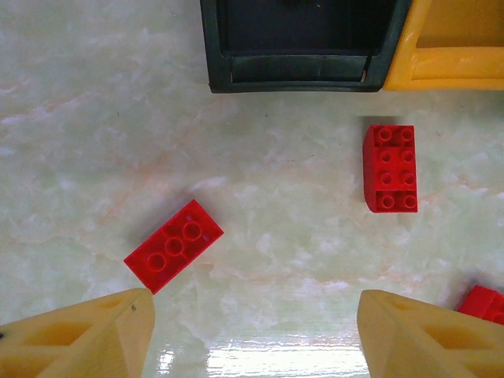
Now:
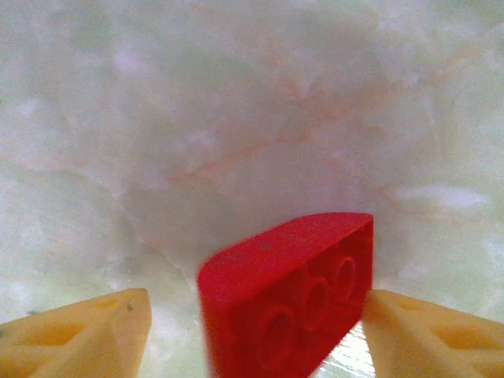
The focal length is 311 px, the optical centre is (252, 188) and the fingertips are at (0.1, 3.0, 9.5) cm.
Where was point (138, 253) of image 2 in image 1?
[95, 260]
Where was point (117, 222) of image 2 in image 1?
[81, 250]
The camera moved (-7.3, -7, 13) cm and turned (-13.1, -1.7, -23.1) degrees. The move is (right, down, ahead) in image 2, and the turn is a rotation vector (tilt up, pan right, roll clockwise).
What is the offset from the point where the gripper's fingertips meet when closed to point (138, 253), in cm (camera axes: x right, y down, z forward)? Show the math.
In image 1: (95, 260)
Lens distortion: small
With the camera's turn undone = (95, 260) rotated by (13.1, 1.7, 23.1) degrees = (105, 125)
Shift in y = 125 − 253 = -128 px
Pixels from centre = 125 − 188 = -63 px
Depth = (focal length × move down − pixels from centre × move ahead) / shift = (311 × (-7) − (-63) × 13) / (-128) = (-2177 − (-819)) / (-128) = -1358 / (-128) = 10.6 cm
Right of the camera = (x − centre x) × depth / focal length = (138 − 252) × 10.6 / 311 = -3.9 cm
Down from the camera = (y − centre y) × depth / focal length = (253 − 188) × 10.6 / 311 = 2.2 cm
Offset = (right, down, depth) − fingertips = (-3.9, 2.2, 10.6) − (0.1, 3.0, 9.5) = (-4.0, -0.8, 1.1) cm
Is that point where the fingertips would close? maybe
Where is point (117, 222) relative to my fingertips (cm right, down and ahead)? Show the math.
In image 1: (81, 250)
Lens distortion: small
With the camera's turn undone = (81, 250) rotated by (13.1, 1.7, 23.1) degrees = (95, 110)
Shift in y = 110 − 222 = -112 px
Pixels from centre = 110 − 188 = -78 px
Depth = (focal length × move down − pixels from centre × move ahead) / shift = (311 × (-7) − (-78) × 13) / (-112) = (-2177 − (-1014)) / (-112) = -1163 / (-112) = 10.4 cm
Right of the camera = (x − centre x) × depth / focal length = (117 − 252) × 10.4 / 311 = -4.5 cm
Down from the camera = (y − centre y) × depth / focal length = (222 − 188) × 10.4 / 311 = 1.1 cm
Offset = (right, down, depth) − fingertips = (-4.5, 1.1, 10.4) − (0.1, 3.0, 9.5) = (-4.6, -1.9, 0.9) cm
Is that point where the fingertips would close? no
